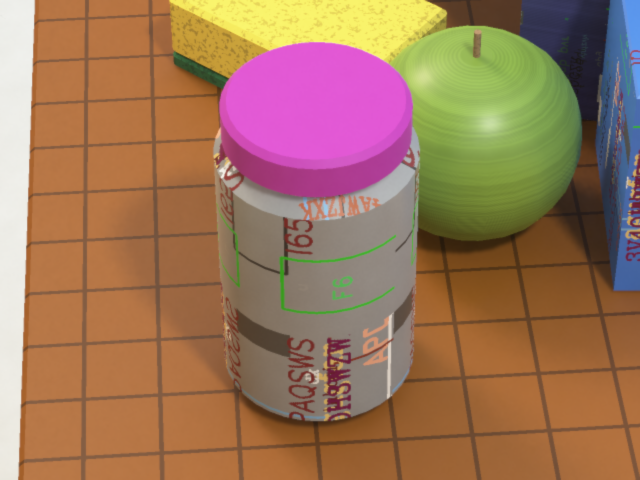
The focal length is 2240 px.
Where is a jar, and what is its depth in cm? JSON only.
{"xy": [317, 229], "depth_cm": 65.8}
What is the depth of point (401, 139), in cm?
65.6
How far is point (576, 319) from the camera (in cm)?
75.7
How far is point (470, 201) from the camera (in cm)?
74.5
